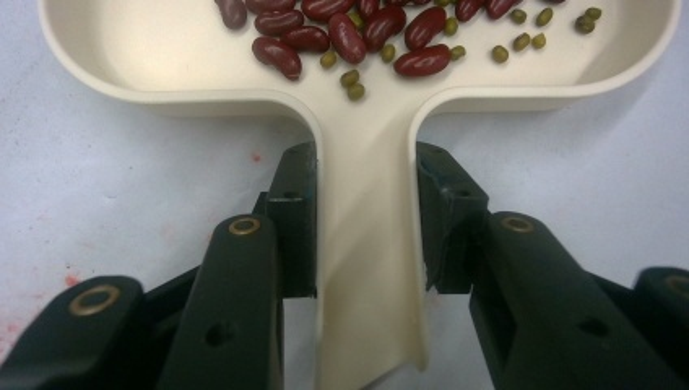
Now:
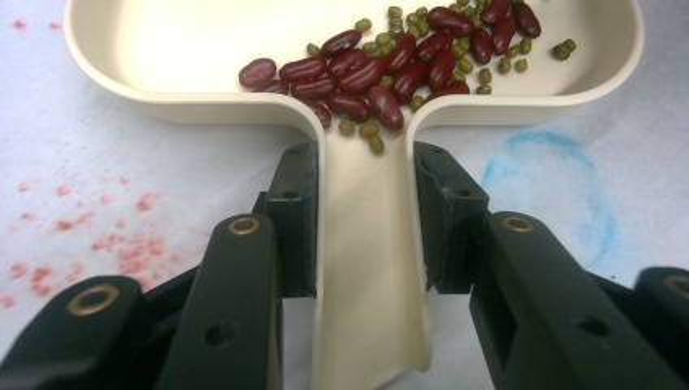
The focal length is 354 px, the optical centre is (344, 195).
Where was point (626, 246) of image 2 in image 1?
hidden
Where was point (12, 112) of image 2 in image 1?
out of view
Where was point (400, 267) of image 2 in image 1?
moved
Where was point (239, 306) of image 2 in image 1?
on the gripper
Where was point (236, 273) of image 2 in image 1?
on the gripper
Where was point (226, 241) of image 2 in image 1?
on the gripper
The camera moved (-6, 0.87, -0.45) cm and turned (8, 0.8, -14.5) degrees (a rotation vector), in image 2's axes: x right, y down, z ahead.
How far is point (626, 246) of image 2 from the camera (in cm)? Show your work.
Same point in image 1: hidden, so can't triangulate
Depth by eye ≈ 11.3 cm
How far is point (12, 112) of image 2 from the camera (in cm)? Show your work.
Same point in image 1: out of view, so can't triangulate
Depth by eye ≈ 11.9 cm
